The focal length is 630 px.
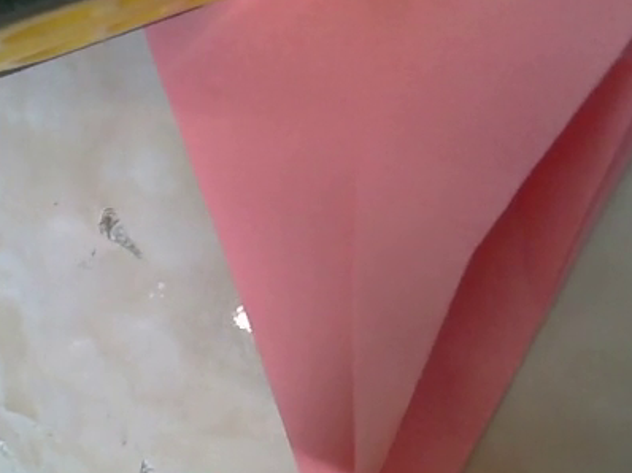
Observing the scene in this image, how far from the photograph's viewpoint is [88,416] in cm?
13.5

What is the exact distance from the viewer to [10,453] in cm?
15.4

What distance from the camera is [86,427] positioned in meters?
0.136

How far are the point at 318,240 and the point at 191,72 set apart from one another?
3.6 cm

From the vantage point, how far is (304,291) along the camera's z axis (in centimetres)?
10.3

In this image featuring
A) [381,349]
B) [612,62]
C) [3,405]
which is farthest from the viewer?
[3,405]

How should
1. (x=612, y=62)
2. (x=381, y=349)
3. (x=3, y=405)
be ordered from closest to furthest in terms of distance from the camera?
1. (x=612, y=62)
2. (x=381, y=349)
3. (x=3, y=405)

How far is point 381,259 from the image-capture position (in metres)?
0.095

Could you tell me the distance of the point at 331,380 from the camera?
0.103 metres

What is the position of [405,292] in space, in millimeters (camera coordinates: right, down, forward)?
(13, 8, 94)

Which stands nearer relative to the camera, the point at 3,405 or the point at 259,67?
the point at 259,67

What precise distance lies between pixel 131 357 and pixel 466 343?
69 millimetres

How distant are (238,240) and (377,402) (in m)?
0.035

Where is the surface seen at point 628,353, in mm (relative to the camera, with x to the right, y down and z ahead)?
(39, 15, 81)

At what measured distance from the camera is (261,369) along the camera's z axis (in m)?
0.110

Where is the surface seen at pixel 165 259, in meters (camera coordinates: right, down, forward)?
(-0.028, 0.004, 0.116)

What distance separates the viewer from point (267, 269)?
0.105 metres

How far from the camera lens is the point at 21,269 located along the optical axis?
5.42 inches

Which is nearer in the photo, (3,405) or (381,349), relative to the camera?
(381,349)

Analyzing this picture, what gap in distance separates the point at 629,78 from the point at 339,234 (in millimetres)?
43

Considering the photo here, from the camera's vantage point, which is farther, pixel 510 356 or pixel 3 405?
pixel 3 405

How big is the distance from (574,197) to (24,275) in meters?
0.115

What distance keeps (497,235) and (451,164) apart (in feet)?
0.038
